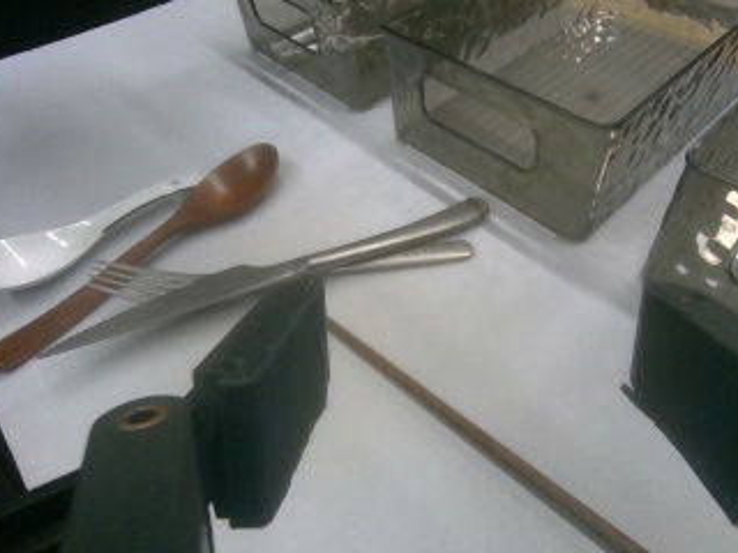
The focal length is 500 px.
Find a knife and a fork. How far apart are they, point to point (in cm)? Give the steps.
Knife: at (243, 279), depth ≈ 25.2 cm
Fork: at (134, 282), depth ≈ 26.8 cm
Gap across the image ≈ 6.5 cm
Depth gap = 26.8 - 25.2 = 1.6 cm
Total distance = √(gap across the image² + depth gap²) = √(6.5² + 1.6²) = 6.7 cm
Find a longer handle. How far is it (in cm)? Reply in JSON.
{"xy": [19, 346], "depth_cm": 24.1}
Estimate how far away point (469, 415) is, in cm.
21.8
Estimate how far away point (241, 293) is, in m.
0.246
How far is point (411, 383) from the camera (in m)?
0.226
